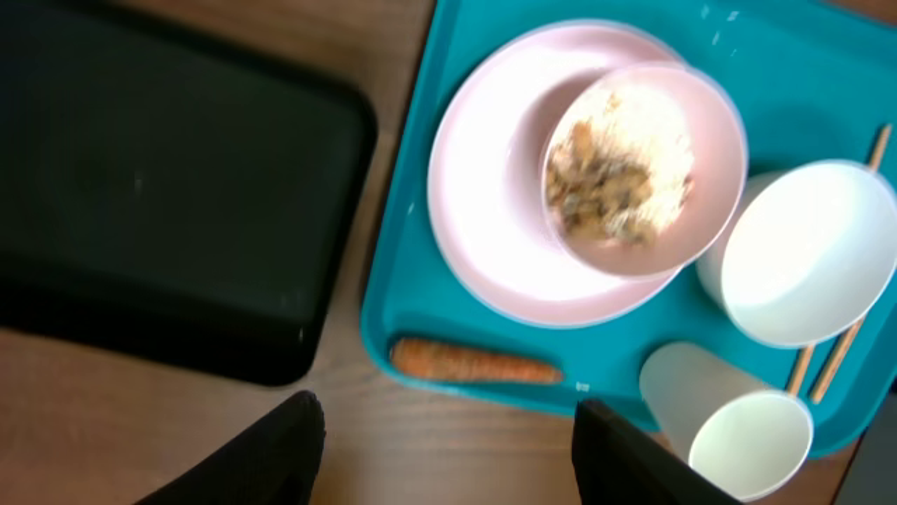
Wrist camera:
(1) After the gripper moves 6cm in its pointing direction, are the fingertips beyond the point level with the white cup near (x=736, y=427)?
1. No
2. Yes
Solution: 1
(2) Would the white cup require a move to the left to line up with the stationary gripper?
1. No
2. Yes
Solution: 2
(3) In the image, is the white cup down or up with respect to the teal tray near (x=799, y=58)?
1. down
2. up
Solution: 1
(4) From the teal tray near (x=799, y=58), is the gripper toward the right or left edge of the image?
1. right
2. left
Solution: 2
